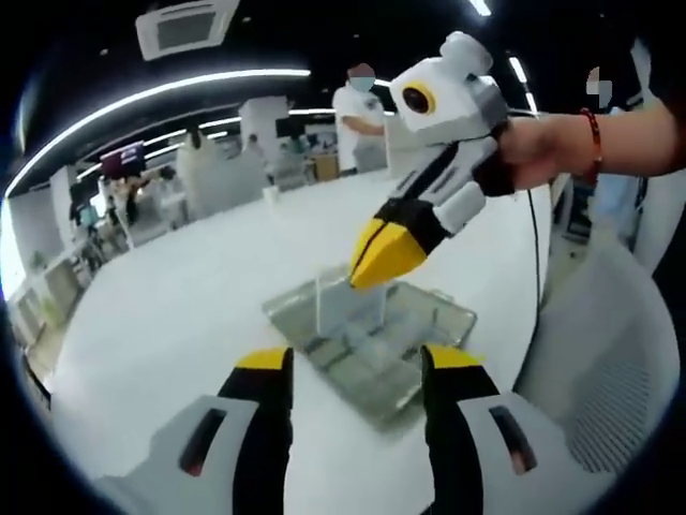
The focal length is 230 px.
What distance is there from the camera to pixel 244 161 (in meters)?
1.15

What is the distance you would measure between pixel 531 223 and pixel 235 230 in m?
0.97

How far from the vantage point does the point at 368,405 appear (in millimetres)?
193

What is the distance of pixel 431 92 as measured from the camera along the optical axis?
11.9 centimetres

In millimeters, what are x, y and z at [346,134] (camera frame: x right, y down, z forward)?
(-43, -846, 1519)

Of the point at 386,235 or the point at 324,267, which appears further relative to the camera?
the point at 324,267

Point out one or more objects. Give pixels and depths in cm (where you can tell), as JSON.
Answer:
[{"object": "white desk", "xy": [172, 322], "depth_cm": 30.4}, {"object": "clear fixture", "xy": [370, 338]}]

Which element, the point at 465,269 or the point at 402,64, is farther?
the point at 402,64

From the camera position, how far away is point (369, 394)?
0.20 metres

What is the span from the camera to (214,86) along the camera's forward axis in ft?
10.05

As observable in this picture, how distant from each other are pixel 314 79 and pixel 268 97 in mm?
1124

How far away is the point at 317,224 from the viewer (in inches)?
25.92

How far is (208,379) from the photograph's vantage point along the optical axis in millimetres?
214

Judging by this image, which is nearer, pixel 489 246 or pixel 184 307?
pixel 184 307

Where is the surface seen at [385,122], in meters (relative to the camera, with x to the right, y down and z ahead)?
(0.170, -0.665, 1.051)

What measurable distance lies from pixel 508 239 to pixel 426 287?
1.000 ft

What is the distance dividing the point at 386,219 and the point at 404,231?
0.092 feet

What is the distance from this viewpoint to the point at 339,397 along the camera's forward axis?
203 millimetres
